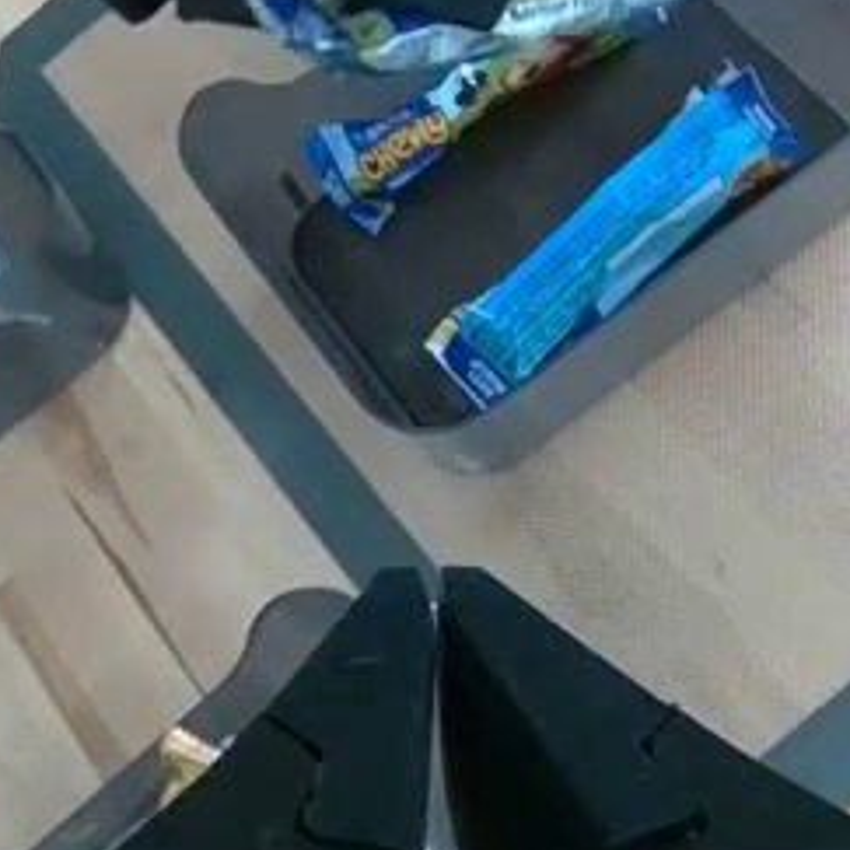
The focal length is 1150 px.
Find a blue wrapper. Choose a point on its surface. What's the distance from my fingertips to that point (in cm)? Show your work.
Where the fingertips would meet: at (456, 626), depth ≈ 10.9 cm
Blue wrapper: at (725, 145), depth ≈ 36.0 cm
Forward = object depth - fingertip depth = 36.0 - 10.9 = 25.1 cm
Right of the fingertips ≈ 11.0 cm
Down from the fingertips ≈ -10.9 cm
Distance = sqrt(forward^2 + right^2 + down^2) = sqrt(25.1^2 + 11.0^2 + (-10.9)^2) = 29.5 cm
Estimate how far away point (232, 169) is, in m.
0.37
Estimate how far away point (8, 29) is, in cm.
47.8
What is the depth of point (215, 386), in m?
0.41
